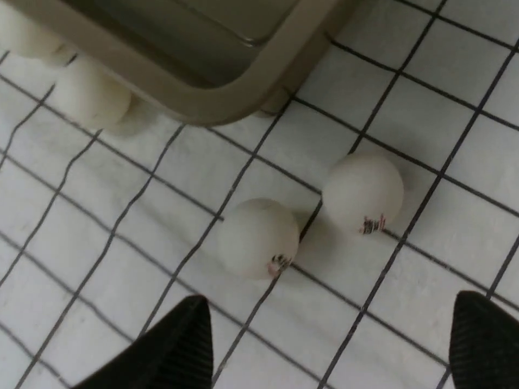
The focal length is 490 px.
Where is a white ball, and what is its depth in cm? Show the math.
Pixel: (257, 234)
Endpoints: (218, 238), (298, 238)
Size in the image = 298 - 218 = 80 px
Actual size ~ 4.1 cm
Depth = focal length * actual size / size in the image = 490 * 4.1 / 80 = 25.1 cm
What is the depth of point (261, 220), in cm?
24.8
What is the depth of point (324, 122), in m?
0.290
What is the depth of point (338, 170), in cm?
25.4
